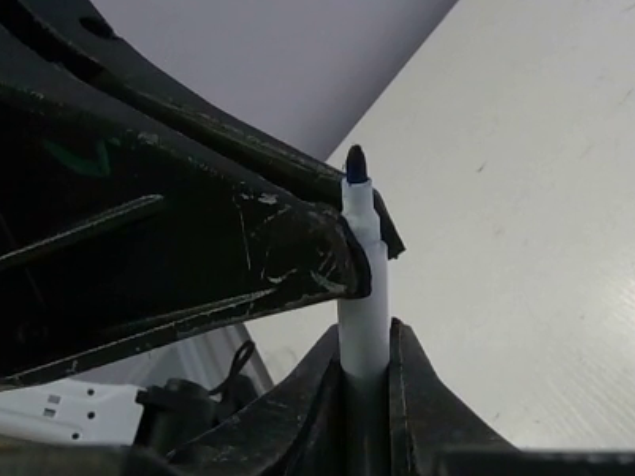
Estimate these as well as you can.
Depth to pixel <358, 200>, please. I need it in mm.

The depth is 103 mm.

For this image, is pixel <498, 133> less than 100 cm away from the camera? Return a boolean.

True

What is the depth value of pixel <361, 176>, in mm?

Its depth is about 104 mm.

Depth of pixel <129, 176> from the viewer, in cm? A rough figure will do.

Around 11 cm.

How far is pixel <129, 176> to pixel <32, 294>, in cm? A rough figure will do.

Best guess: 4 cm.

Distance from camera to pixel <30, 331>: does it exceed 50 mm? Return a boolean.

True

